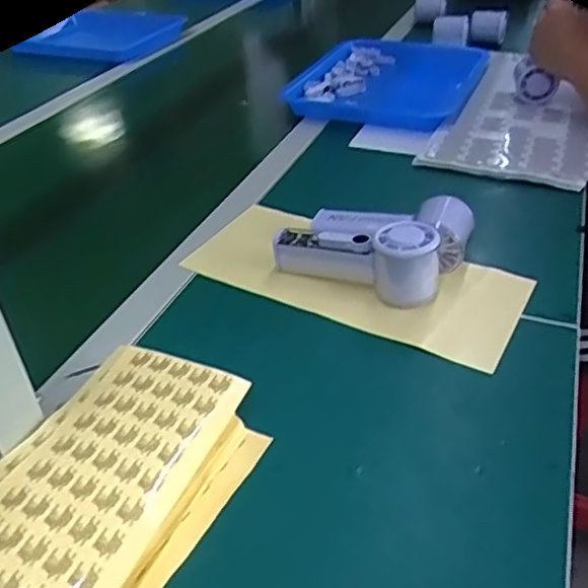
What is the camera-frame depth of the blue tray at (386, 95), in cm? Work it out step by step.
Opposite edges: (294, 78), (470, 95)
Physical span across the line of sight ≈ 28.6 cm
Span in the image = √((470 − 294)² + (95 − 78)²) = 177 px
Focal length ≈ 630 px
Depth = focal length × physical span ÷ span in the image = 630 × 28.6 ÷ 177 = 101.8 cm
